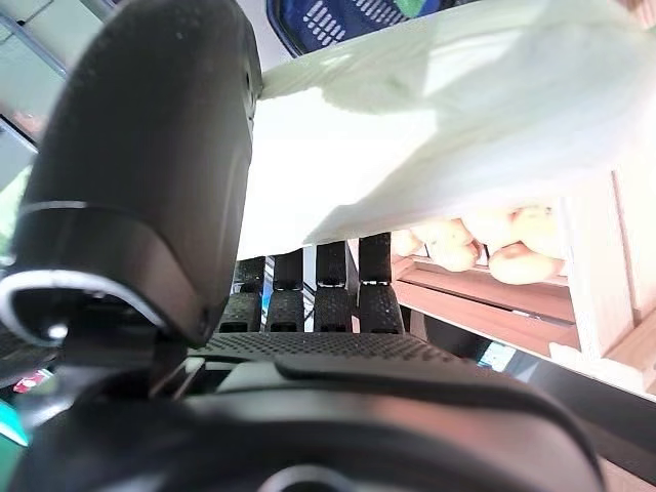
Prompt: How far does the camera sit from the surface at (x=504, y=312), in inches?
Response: 17.0 inches

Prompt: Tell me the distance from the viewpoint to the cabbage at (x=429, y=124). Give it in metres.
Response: 0.094 metres

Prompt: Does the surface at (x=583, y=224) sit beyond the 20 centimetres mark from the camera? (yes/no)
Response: yes

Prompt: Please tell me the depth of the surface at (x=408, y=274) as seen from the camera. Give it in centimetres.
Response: 65.5 centimetres

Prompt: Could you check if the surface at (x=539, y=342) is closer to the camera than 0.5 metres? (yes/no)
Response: yes

